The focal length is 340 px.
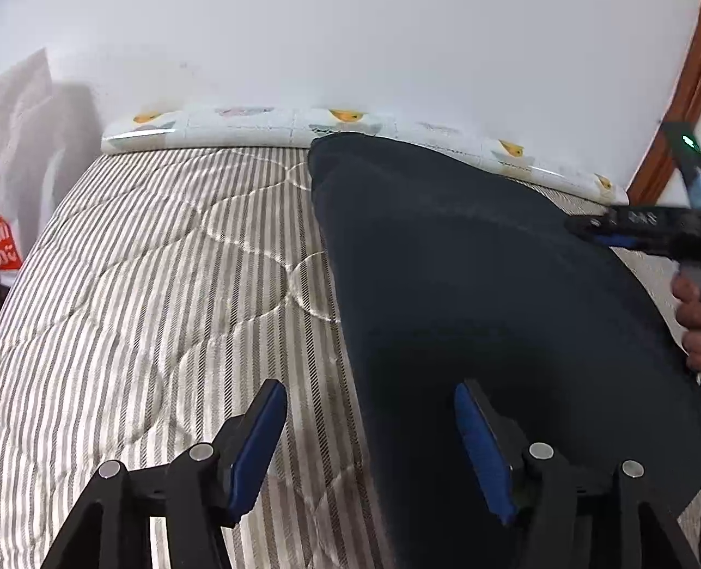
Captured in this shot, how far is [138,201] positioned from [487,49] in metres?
0.46

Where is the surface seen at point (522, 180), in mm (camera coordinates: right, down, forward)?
(256, -160, 441)

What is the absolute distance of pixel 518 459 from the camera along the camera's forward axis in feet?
0.22

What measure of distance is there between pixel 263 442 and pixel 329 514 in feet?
0.25

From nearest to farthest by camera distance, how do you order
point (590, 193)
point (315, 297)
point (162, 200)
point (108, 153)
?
point (315, 297)
point (162, 200)
point (108, 153)
point (590, 193)

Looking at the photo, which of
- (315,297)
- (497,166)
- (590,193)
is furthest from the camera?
(590,193)

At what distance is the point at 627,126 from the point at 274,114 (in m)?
0.65

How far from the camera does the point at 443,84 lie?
381 millimetres

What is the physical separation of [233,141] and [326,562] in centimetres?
38.9

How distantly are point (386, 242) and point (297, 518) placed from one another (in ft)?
0.47

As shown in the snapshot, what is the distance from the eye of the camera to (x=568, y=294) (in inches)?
6.68

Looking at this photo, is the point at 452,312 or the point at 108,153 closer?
the point at 452,312

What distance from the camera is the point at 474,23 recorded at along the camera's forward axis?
32.0cm

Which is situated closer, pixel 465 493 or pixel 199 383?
pixel 465 493

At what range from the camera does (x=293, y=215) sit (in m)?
0.28

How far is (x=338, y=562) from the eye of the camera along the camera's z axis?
11.3 cm

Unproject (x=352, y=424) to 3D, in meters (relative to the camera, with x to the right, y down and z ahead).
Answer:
(0.000, 0.073, 0.165)

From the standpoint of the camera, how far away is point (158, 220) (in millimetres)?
250

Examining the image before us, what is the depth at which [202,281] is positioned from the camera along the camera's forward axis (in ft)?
0.70

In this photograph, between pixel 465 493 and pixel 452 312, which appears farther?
pixel 452 312

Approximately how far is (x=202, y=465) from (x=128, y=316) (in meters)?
0.16

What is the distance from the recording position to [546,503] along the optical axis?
0.164ft

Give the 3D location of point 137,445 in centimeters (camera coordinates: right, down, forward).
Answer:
(-11.1, 8.0, 13.3)
